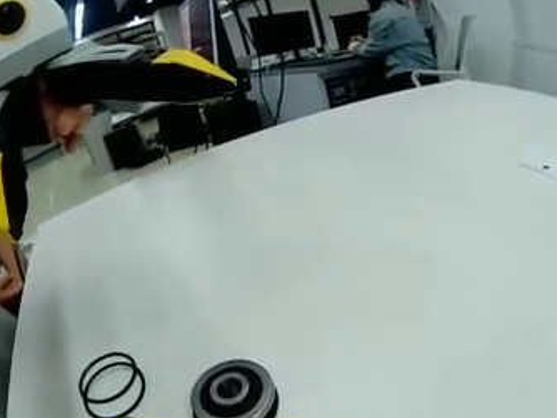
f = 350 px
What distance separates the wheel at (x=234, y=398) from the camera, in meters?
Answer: 0.144 m
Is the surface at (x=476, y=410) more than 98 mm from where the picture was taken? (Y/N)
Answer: Y
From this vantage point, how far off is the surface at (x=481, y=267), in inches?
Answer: 8.8 in
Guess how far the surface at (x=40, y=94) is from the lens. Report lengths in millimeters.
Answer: 188 mm
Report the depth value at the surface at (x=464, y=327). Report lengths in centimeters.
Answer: 18.1 cm
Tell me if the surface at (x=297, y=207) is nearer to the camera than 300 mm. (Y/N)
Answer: N
